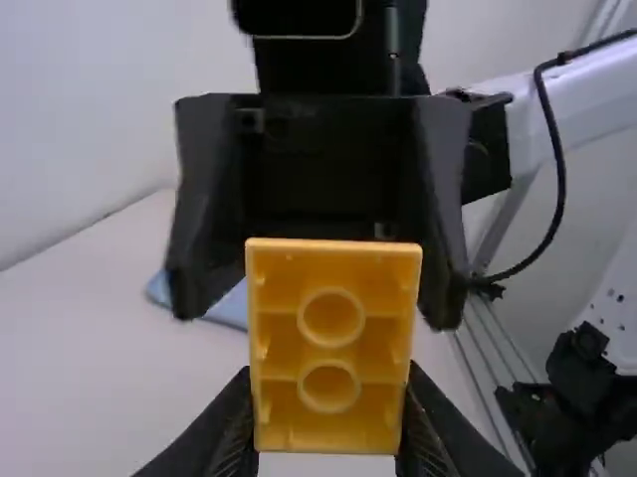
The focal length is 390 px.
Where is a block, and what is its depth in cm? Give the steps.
Pixel: (330, 348)
Edge pixels: (250, 344), (411, 349)
Size in pixels = sqrt((411 - 250)^2 + (349 - 344)^2) = 161 px
True size: about 3.2 cm
Distance = focal length * true size / size in pixels = 390 * 3.2 / 161 = 7.8 cm
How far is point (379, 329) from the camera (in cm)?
7.6
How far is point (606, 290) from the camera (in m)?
0.372
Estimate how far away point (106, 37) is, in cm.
57.2
